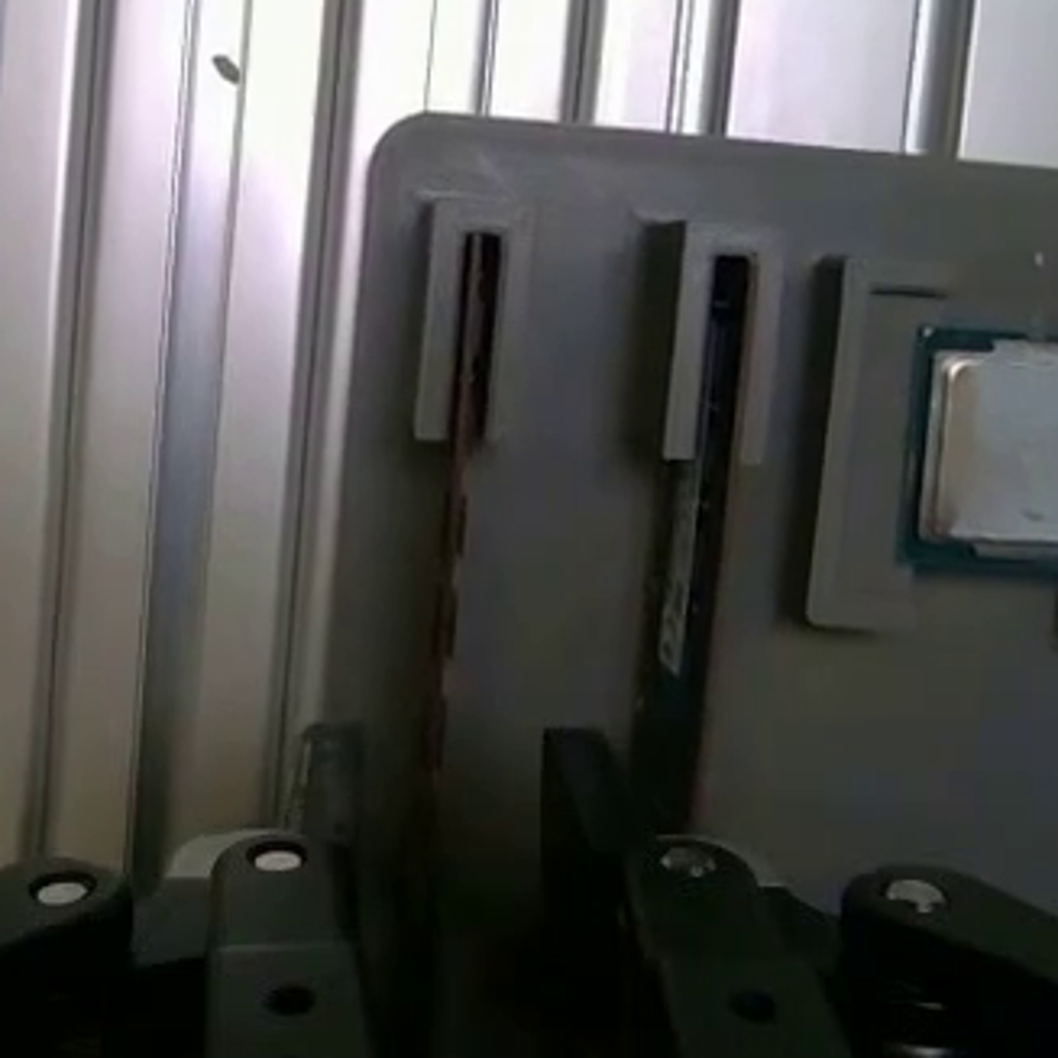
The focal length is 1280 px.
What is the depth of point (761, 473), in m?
0.20
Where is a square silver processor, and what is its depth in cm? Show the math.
Position in the image: (1030, 418)
Opposite edges: (1016, 555), (1039, 343)
Apparent span = √((1039 − 1016)² + (555 − 343)²) = 213 px
Actual span ≈ 3.3 cm
Depth = focal length × actual span ÷ apparent span = 1280 × 3.3 ÷ 213 = 19.8 cm
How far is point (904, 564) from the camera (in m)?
0.20
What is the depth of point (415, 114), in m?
0.20
